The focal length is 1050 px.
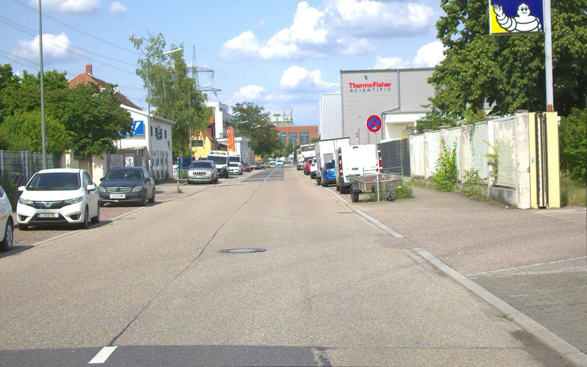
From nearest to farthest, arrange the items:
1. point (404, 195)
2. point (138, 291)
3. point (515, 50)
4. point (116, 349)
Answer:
1. point (116, 349)
2. point (138, 291)
3. point (404, 195)
4. point (515, 50)

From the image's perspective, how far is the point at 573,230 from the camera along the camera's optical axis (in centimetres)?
1963

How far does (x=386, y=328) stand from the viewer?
9.56 meters

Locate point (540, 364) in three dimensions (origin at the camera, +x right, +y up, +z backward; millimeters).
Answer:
(1901, -1400, -7990)

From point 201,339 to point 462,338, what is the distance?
88.6 inches

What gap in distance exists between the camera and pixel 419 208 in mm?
29041

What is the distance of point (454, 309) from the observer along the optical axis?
10.7 m

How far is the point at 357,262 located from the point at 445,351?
7.06 meters

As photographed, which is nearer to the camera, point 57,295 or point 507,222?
point 57,295

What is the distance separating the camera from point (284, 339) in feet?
29.5

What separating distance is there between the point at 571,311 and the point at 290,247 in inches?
334

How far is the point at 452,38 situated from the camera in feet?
191

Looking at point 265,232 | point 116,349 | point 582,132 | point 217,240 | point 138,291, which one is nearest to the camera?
point 116,349

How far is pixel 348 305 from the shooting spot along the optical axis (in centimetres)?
1110

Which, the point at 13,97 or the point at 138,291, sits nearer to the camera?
the point at 138,291

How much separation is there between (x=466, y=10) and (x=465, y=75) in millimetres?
3351

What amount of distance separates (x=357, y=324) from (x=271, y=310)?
1.21 metres

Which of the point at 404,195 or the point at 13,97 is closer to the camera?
the point at 404,195

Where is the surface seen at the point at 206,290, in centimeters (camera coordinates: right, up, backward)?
(-101, -130, -1239)

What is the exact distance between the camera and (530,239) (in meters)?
18.0

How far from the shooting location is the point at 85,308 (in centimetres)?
1120

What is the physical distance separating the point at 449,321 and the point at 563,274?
3567 millimetres

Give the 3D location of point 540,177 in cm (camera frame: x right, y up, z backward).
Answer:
(639, 5, -2693)
